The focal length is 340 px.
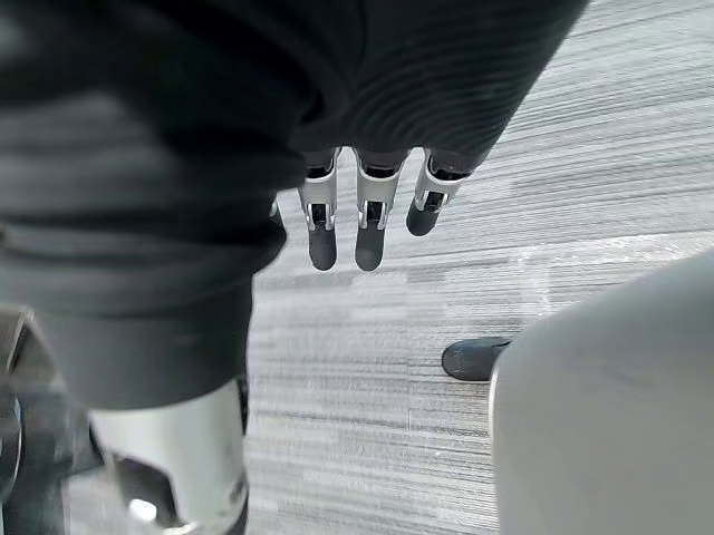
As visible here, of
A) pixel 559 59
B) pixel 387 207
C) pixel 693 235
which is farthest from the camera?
pixel 559 59

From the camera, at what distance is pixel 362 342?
0.579 metres

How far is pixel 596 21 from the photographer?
0.530 metres

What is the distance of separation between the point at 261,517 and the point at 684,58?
100.2 cm

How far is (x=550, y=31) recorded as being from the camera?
2.27 inches

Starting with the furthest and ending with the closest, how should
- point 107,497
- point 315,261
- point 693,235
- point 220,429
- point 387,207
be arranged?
point 107,497, point 693,235, point 315,261, point 387,207, point 220,429

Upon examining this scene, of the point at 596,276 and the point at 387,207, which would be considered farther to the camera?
the point at 596,276

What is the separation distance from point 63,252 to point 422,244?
0.549 metres

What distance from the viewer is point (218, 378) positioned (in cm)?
6.1

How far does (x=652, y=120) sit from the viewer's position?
18.69 inches

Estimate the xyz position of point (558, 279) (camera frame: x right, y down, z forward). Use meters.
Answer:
(0.301, -0.002, 0.481)

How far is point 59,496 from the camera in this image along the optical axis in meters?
0.842

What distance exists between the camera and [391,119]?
7.3 centimetres

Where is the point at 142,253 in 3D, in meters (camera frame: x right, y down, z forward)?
(-0.029, -0.004, 0.047)

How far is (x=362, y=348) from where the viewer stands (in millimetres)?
578

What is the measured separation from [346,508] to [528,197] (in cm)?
57.3

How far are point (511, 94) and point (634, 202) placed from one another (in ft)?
1.769

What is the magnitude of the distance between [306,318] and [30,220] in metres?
0.592

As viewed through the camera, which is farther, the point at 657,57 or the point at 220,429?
the point at 657,57

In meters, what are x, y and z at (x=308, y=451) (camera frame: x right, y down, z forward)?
(-0.070, 0.300, 0.587)

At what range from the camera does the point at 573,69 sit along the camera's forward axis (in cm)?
52.8

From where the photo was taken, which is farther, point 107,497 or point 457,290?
point 107,497

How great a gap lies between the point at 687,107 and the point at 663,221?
0.573 feet
